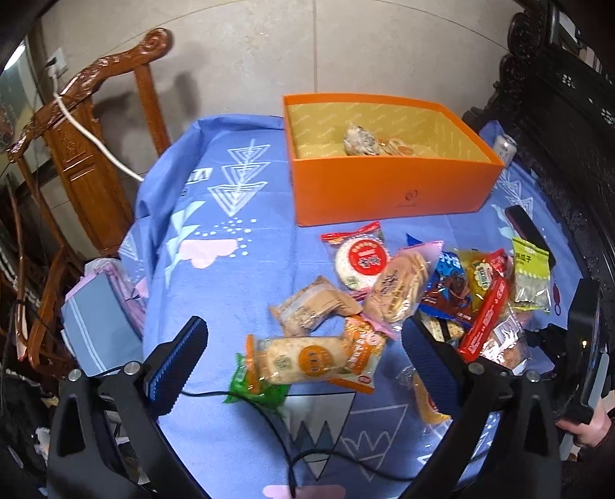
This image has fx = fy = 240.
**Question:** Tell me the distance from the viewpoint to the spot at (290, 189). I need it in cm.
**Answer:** 37.6 centimetres

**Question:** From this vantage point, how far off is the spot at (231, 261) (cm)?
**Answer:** 30.7 centimetres

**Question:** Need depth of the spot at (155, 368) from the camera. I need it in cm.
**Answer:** 6.3 centimetres

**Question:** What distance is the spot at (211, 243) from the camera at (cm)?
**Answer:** 32.3 centimetres

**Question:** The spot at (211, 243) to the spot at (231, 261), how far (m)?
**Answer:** 0.046 metres

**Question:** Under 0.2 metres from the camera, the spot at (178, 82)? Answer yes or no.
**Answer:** No

